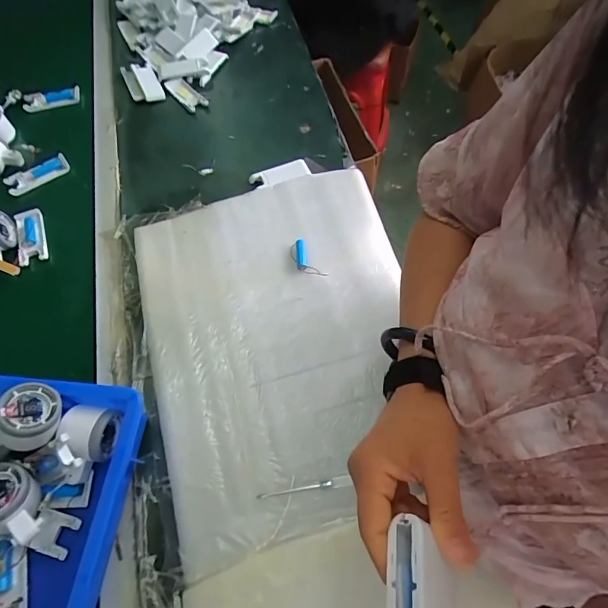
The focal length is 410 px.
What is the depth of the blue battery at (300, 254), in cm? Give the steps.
Edge pixels: (300, 238), (302, 269)
Physical size ≈ 4.6 cm
Apparent size = √((302 − 300)² + (269 − 238)²) = 31 px
Depth = focal length × physical size ÷ apparent size = 410 × 4.6 ÷ 31 = 60.8 cm
